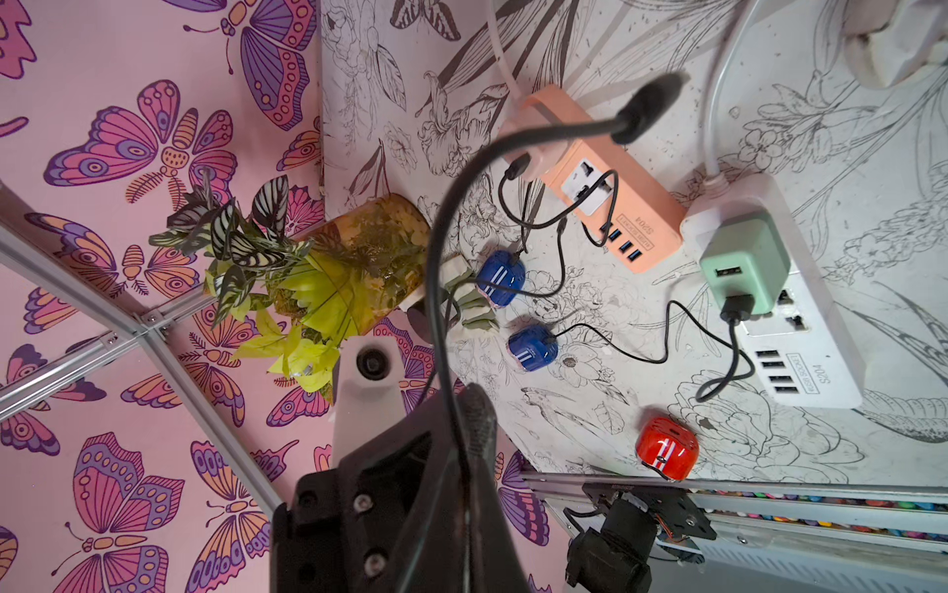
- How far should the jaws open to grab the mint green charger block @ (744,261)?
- about 0.048 metres
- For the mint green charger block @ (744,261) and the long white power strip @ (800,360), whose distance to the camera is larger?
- the long white power strip
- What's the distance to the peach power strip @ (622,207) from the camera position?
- about 0.255 metres
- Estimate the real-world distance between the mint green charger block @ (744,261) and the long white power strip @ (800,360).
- about 0.111 metres
